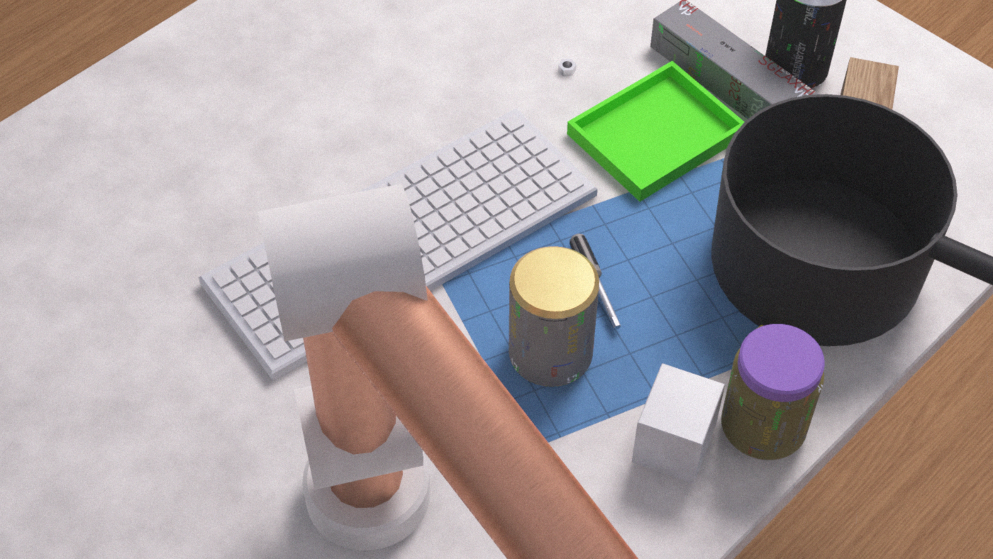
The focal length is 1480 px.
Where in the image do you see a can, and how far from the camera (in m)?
(552, 315), 1.194 m

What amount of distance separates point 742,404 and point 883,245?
0.275 m

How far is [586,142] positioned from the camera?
143.3 cm

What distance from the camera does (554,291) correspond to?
47.48 inches

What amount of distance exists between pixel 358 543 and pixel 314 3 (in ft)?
2.122

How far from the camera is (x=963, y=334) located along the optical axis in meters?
2.176

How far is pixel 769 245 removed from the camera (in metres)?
1.230

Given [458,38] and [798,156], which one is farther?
[458,38]

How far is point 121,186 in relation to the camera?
1418 millimetres

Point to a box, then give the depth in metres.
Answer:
(677, 423), 1.184 metres

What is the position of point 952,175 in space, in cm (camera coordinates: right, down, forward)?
(39.4, -9.0, 127.4)

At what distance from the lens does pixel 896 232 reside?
4.522 feet

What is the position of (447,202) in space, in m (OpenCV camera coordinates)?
(-0.046, -0.072, 1.384)

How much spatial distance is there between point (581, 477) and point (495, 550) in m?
0.098

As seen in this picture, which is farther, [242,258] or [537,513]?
[242,258]

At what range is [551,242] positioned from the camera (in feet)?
4.517

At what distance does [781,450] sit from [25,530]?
621mm

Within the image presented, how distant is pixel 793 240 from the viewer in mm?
1373

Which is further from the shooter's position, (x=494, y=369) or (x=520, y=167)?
(x=520, y=167)
